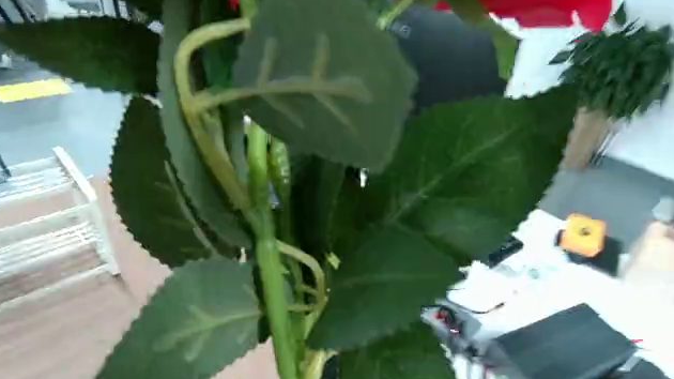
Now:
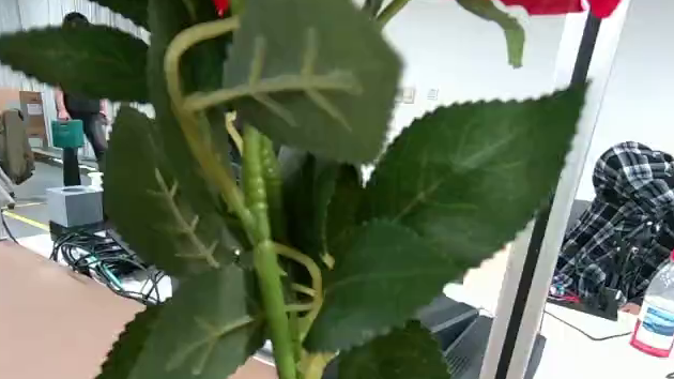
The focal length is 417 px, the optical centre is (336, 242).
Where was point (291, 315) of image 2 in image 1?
moved
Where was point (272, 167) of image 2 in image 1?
moved
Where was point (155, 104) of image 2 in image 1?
moved
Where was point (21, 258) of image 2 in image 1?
hidden
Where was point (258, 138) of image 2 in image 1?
moved
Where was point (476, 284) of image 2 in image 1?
[634, 285]
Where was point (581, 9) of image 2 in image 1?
moved
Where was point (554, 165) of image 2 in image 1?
on the gripper
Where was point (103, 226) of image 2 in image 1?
hidden
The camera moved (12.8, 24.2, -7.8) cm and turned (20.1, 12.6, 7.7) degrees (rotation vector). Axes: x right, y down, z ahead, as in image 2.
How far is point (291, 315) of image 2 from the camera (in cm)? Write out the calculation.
Same point in image 1: it moved, so can't triangulate
Estimated depth: about 8.9 cm
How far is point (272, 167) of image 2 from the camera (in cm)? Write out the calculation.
Same point in image 1: it moved, so can't triangulate
Estimated depth: about 8.3 cm
